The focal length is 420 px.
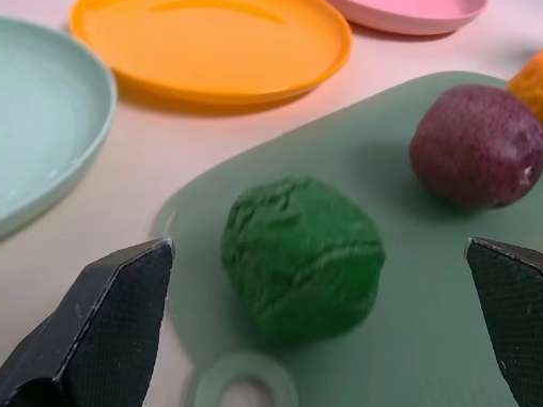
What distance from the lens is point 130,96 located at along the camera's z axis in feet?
0.861

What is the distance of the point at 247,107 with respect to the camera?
0.269 metres

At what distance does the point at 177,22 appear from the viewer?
1.079 ft

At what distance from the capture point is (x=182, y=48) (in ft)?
0.996

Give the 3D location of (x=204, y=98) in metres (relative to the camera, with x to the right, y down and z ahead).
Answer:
(-0.039, -0.061, 0.247)

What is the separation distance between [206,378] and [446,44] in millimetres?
350

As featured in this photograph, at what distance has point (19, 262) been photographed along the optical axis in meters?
0.173

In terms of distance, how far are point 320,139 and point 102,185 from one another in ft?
0.402

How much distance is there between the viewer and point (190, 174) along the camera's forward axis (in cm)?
21.9

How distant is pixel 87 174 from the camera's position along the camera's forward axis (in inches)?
8.32

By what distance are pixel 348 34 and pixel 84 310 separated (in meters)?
0.308

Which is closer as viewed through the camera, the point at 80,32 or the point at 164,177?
the point at 164,177

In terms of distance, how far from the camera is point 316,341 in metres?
0.157

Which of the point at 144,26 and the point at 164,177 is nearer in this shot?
the point at 164,177

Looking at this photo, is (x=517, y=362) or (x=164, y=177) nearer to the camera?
(x=517, y=362)

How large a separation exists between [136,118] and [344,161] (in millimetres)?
123

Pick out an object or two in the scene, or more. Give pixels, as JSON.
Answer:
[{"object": "small pale ring", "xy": [241, 402]}]

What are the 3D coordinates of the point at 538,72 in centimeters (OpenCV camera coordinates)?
(15.0, -7.4, 23.4)
